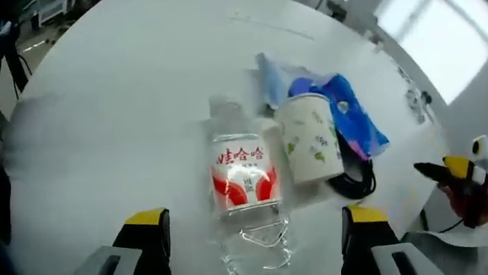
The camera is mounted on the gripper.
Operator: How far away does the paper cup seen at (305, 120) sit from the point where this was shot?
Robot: roughly 16.5 cm
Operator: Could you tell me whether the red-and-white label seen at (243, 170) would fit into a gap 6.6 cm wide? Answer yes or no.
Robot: yes
